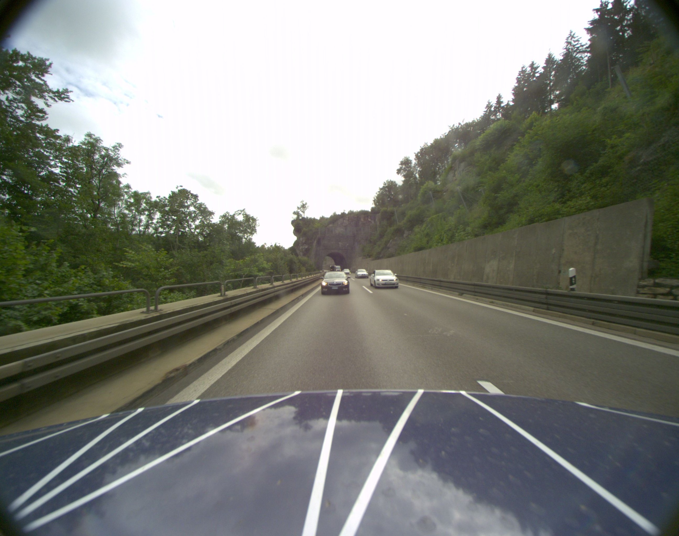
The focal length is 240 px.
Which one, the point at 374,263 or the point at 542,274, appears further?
the point at 374,263

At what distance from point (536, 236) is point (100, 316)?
14.3m

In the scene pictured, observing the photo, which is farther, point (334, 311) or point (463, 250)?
point (463, 250)

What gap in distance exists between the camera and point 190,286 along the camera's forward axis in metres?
20.3

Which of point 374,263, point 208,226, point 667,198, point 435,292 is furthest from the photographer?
point 374,263

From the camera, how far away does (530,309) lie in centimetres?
795

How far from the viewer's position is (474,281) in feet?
40.2

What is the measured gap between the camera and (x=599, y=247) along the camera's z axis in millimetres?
6402

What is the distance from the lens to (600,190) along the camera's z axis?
386 inches

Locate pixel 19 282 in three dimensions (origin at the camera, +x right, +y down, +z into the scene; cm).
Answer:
(-677, 25, 502)

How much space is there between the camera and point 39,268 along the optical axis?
6739 millimetres

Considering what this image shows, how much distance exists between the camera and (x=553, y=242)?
25.7 ft

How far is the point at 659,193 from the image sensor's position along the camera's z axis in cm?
754

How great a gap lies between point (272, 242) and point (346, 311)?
193ft

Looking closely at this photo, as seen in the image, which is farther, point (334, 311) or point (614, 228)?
point (334, 311)

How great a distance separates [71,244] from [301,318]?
1743 centimetres

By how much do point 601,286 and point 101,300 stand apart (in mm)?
14113

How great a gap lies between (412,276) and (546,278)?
15.5 m

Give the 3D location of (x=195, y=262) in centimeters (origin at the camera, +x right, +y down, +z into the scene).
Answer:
(-1233, -71, 2019)

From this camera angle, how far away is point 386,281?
19.5 meters

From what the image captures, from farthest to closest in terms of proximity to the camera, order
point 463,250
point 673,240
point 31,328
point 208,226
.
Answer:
1. point 208,226
2. point 463,250
3. point 673,240
4. point 31,328

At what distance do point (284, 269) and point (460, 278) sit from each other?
22522 mm

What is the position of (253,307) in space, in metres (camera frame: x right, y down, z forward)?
(-2.84, 1.22, 7.76)
